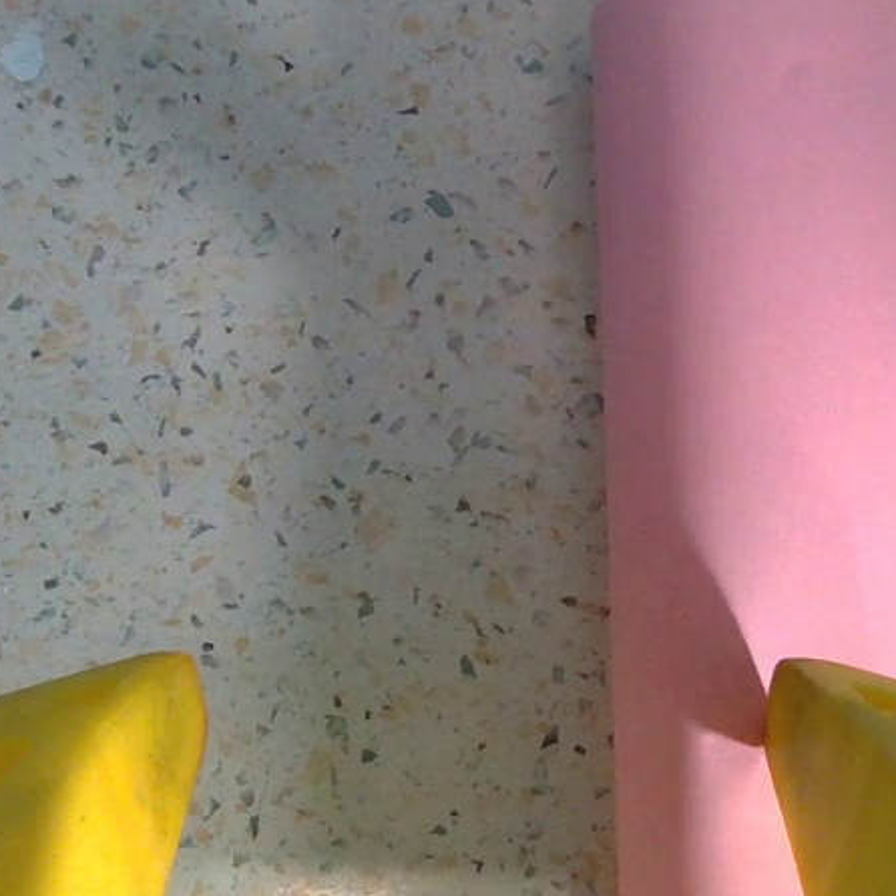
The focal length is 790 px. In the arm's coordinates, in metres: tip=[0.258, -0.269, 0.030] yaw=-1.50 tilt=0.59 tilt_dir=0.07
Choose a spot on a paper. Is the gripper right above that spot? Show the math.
Paper: at (856, 171)
Where the gripper would land: (482, 667)
Gap right in the picture ~ 0.050 m
Gap up in the picture ~ 0.067 m
Picture right, in the arm's axes = (cos(yaw), sin(yaw)) = (cos(-1.50), sin(-1.50)) = (0.071, -0.997)
Picture up, in the arm's axes = (-sin(yaw), cos(yaw)) = (0.997, 0.071)
Move = gap right * picture right + gap up * picture up = 0.050 * (0.071, -0.997) + 0.067 * (0.997, 0.071) = (0.070, -0.045) m
Target = tip + move = (0.258, -0.269) + (0.070, -0.045) = (0.328, -0.314) m
Distance to move = sqrt(0.070**2 + (-0.045)**2) = 0.083 m
Lined up (within 0.02 m)? 0.083 >= 0.02, so no
